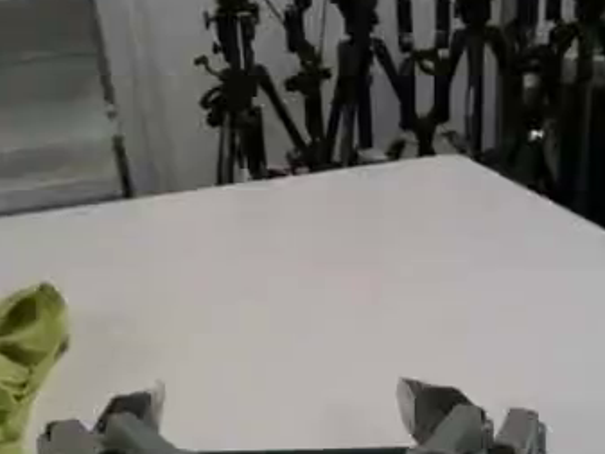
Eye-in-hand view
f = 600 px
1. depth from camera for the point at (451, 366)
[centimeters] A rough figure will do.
Somewhere near 34 centimeters.
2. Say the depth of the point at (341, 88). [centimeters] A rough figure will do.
Roughly 131 centimeters from the viewpoint.
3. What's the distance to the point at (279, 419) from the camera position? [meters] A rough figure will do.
The point at (279, 419) sits about 0.30 meters away.
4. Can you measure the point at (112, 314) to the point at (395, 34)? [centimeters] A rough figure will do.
Approximately 118 centimeters.
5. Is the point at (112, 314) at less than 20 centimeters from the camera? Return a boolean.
False
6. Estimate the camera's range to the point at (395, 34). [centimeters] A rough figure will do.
The camera is 144 centimeters from the point at (395, 34).
